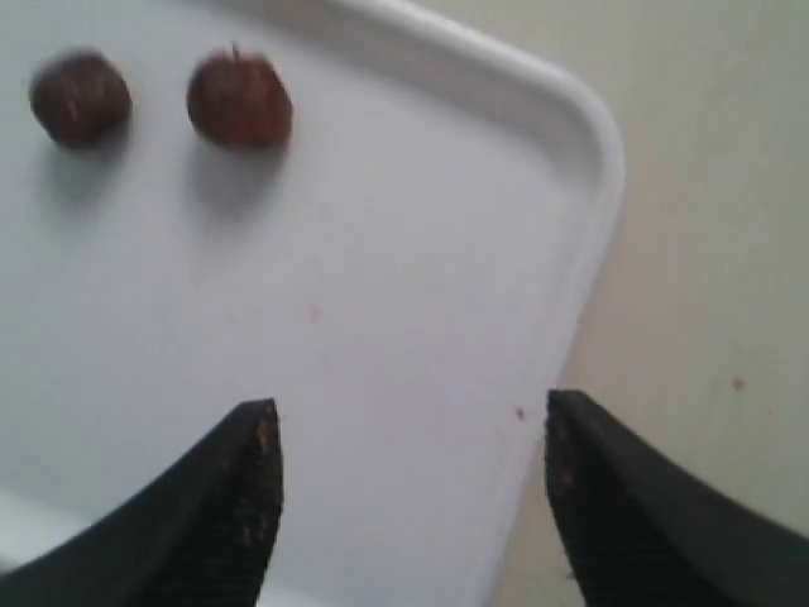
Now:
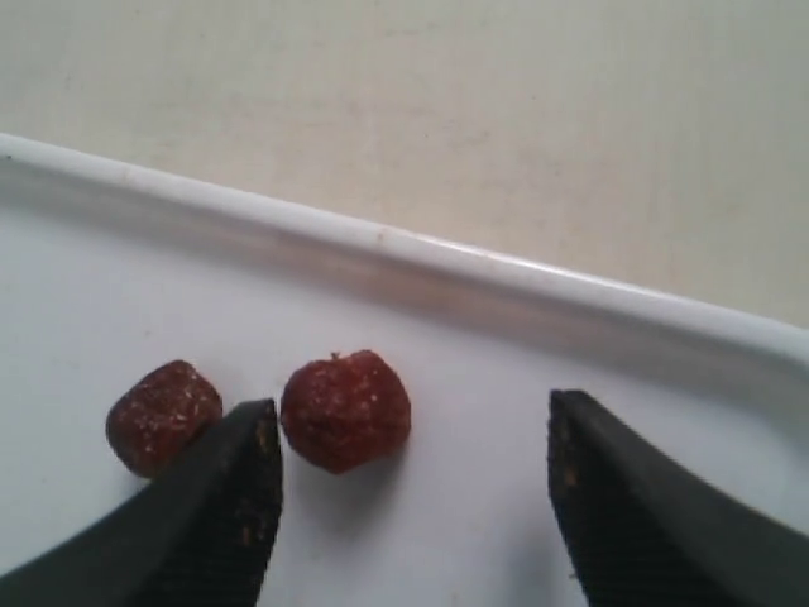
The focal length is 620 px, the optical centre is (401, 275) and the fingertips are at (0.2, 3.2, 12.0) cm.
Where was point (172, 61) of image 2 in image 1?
out of view
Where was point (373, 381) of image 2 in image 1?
[265, 78]
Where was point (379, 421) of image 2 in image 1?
[269, 106]
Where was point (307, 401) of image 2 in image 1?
[211, 82]
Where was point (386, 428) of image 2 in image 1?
[274, 114]
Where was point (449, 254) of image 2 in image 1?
out of view
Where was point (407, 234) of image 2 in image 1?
out of view
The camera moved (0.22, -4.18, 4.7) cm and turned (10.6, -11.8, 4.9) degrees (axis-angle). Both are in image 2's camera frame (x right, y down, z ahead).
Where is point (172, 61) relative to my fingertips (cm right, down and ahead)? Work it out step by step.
Match in image 1: out of view, so can't triangulate
Estimated depth ≈ 16.9 cm
Right of the camera = (x - centre x) × depth / focal length = (172 - 401) × 16.9 / 620 = -6.2 cm
Down from the camera = (y - centre y) × depth / focal length = (61 - 275) × 16.9 / 620 = -5.8 cm
From the fingertips = (right, down, depth) - fingertips = (-6.2, -5.8, 16.9) - (0.2, 3.2, 12.0) = (-6.4, -9.0, 4.9) cm
Would the fingertips close on that exact spot? no
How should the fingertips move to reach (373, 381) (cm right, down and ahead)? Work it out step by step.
Match in image 1: (265, 78)
Lens distortion: small
Corrected for the turn = (265, 78) rotated by (-10.6, 11.8, -4.9) degrees = (387, 208)
Shift in y = 208 - 381 = -173 px
Pixels from centre = 208 - 275 = -67 px
Depth = (focal length × move down - pixels from centre × move ahead) / shift = (620 × (-4.18) - (-67) × 4.7) / (-173) = (-2591.6 - (-314.9)) / (-173) = -2276.7 / (-173) = 13.2 cm
Right of the camera = (x - centre x) × depth / focal length = (373 - 401) × 13.2 / 620 = -0.6 cm
Down from the camera = (y - centre y) × depth / focal length = (381 - 275) × 13.2 / 620 = 2.3 cm
From the fingertips = (right, down, depth) - fingertips = (-0.6, 2.3, 13.2) - (0.2, 3.2, 12.0) = (-0.8, -0.9, 1.2) cm
Would the fingertips close on that exact spot? maybe
